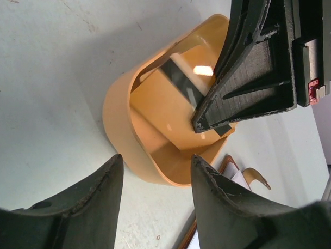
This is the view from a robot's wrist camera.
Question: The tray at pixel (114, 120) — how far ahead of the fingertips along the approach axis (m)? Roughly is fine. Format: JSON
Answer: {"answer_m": 0.03}

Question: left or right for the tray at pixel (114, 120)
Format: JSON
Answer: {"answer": "left"}

